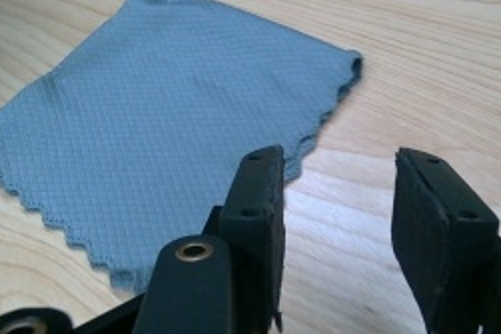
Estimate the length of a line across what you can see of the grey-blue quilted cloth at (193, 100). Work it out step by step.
Actual size ≈ 12.9 cm
Edge pixels: (47, 225), (282, 26)
Apparent size = √((282 - 47)² + (225 - 26)²) = 308 px
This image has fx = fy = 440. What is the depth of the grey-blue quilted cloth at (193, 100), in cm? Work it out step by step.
Distance = focal length × actual size / apparent size = 440 × 12.9 / 308 = 18.4 cm
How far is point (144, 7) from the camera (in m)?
0.222
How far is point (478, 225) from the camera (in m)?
0.067
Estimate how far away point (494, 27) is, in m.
0.199
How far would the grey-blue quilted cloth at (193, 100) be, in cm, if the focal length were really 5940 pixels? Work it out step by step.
Distance = focal length × actual size / apparent size = 5940 × 12.9 / 308 = 248.8 cm
